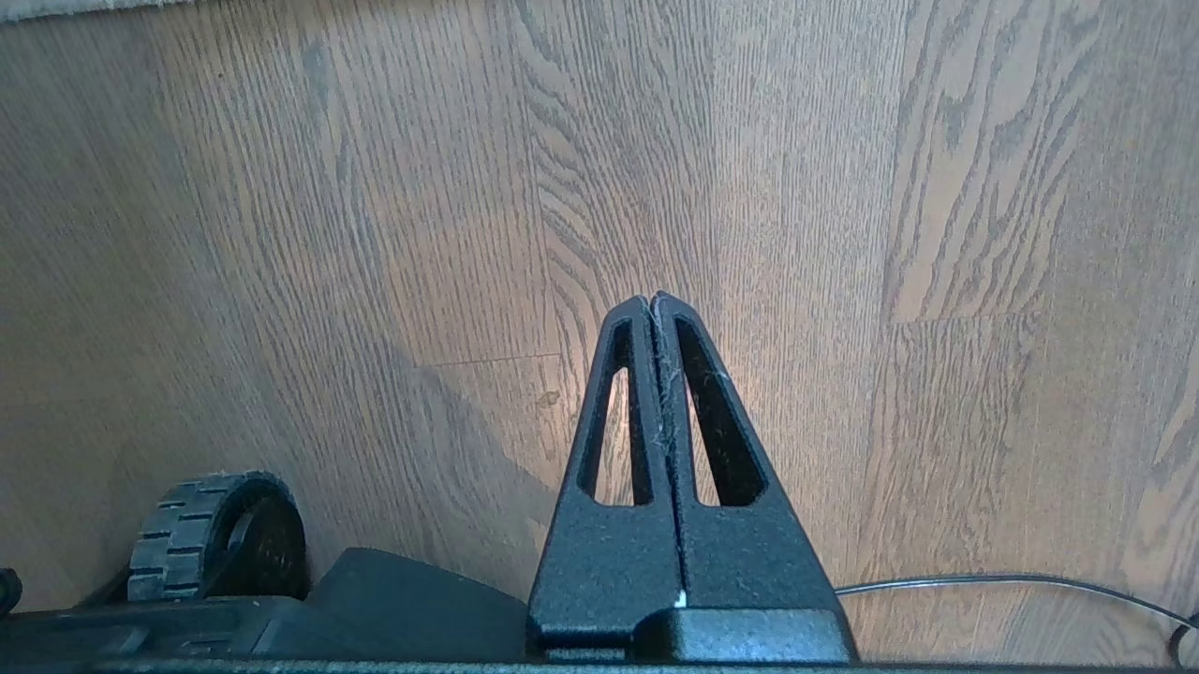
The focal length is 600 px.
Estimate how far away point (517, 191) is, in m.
0.422
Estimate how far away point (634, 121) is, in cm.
40.2
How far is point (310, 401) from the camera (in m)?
0.493
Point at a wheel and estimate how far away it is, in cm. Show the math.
Position in the image: (212, 534)
Opposite edges: (139, 537), (303, 534)
Size in the image = √((303 − 139)² + (537 − 534)²) = 164 px
True size ≈ 12.0 cm
Depth = focal length × true size ÷ size in the image = 600 × 12.0 ÷ 164 = 43.9 cm
